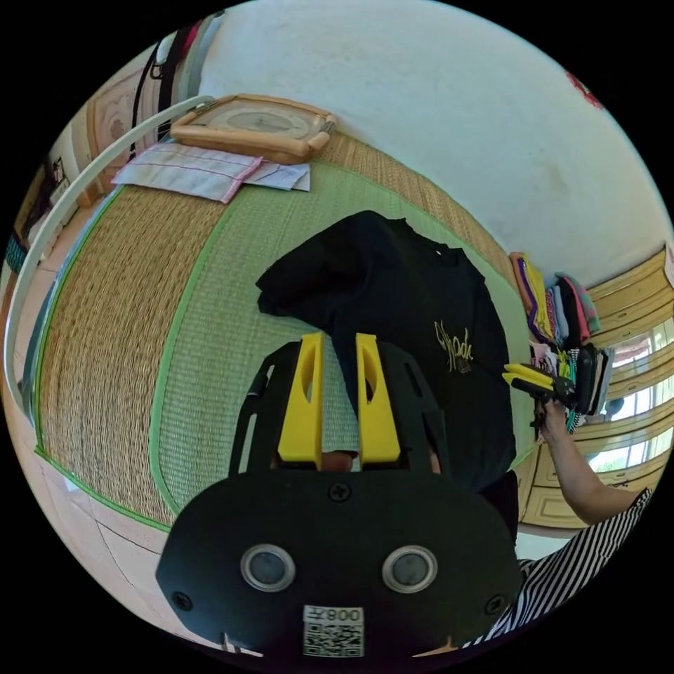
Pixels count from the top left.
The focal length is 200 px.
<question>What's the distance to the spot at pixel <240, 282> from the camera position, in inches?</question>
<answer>That's 10.2 in.</answer>
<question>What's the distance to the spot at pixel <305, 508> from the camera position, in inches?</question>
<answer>That's 1.7 in.</answer>
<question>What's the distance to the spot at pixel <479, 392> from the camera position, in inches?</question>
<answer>That's 17.3 in.</answer>
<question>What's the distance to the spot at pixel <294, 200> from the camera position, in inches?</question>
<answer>That's 13.1 in.</answer>
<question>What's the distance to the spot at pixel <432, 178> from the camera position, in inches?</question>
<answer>That's 24.0 in.</answer>
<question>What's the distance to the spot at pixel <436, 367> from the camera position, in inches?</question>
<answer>That's 14.9 in.</answer>
